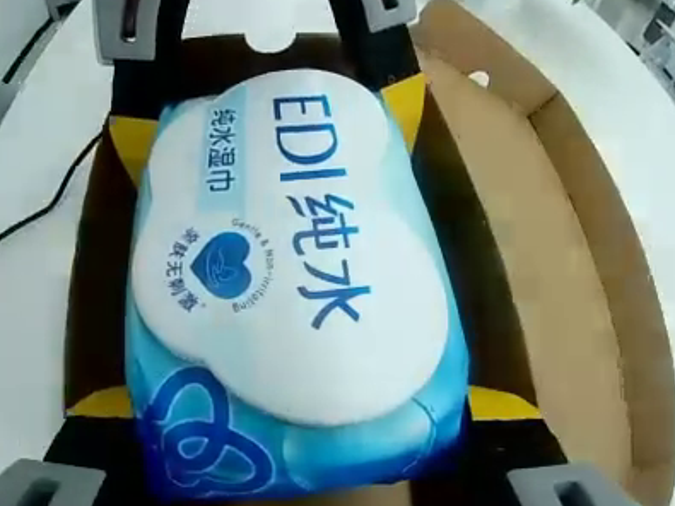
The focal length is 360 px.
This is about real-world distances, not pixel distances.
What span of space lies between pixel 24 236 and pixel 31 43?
2346 millimetres

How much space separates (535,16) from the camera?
0.482 meters

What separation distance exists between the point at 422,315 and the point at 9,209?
29.0 centimetres

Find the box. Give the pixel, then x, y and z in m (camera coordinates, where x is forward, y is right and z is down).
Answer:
[575,255], at (0.185, 0.145, 0.004)

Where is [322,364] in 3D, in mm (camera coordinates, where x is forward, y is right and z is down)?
(69, -3, 22)

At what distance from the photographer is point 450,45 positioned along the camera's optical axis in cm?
18.5

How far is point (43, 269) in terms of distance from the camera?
7.02 inches

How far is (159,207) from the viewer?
0.082 meters

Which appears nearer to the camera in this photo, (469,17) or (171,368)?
(171,368)

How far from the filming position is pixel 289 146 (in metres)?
0.093

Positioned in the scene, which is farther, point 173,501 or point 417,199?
point 417,199

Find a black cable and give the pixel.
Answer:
(9, 231)

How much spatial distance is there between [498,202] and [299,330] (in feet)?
0.392

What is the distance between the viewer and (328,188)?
3.47 inches

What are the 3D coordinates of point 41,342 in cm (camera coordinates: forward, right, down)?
(16.0, -17.6, 5.9)

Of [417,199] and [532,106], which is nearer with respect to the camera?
[417,199]

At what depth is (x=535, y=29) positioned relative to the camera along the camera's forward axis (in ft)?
1.463

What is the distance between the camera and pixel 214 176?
3.42 inches

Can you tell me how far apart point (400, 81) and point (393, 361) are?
103 millimetres
